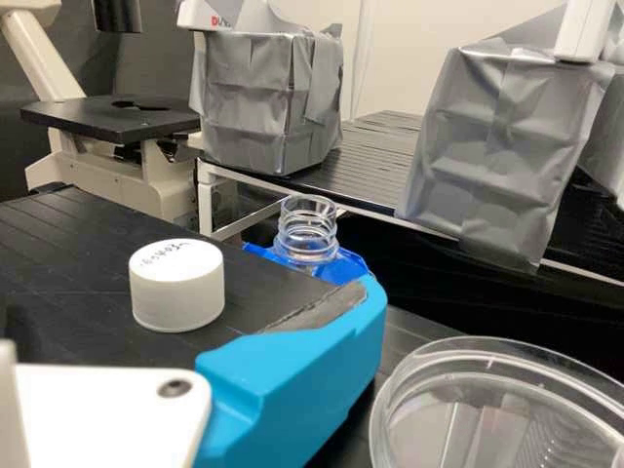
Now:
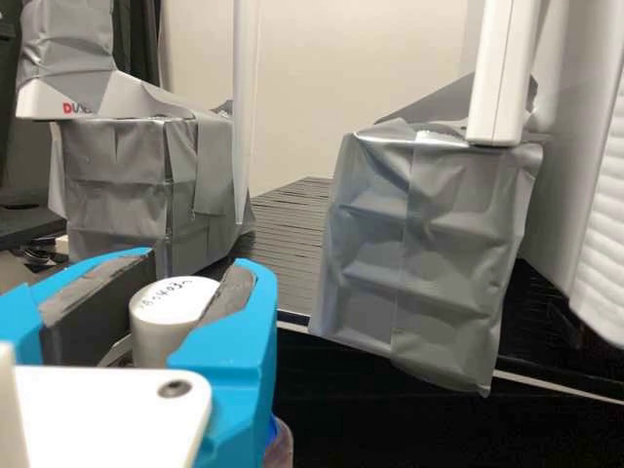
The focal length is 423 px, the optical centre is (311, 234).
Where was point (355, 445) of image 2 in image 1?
hidden
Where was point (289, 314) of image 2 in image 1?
[376, 205]
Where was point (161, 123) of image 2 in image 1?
[291, 37]
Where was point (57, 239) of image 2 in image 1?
[189, 135]
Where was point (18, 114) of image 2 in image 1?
[178, 24]
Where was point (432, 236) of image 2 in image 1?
[511, 137]
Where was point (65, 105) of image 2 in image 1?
[213, 18]
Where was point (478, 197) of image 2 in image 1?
[555, 105]
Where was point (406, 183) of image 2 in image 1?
[496, 92]
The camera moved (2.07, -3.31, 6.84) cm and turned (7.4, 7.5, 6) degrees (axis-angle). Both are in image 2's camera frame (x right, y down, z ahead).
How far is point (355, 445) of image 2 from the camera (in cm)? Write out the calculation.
In image 1: hidden, so can't triangulate
Depth by eye ≈ 38.8 cm
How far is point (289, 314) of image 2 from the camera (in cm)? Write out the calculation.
In image 1: (376, 205)
Lens distortion: small
Without the rotation = (376, 205) rotated by (-7.4, -7.5, -6) degrees = (320, 256)
Disparity in y = 256 − 314 = -58 px
Pixels from centre = 256 − 234 = 22 px
Depth = (focal length × move down − pixels from centre × move ahead) ÷ disparity = (423 × (-3.31) − 22 × 6.84) ÷ (-58) = (-1400.13 − 150.48) ÷ (-58) = -1550.61 ÷ (-58) = 26.7 cm
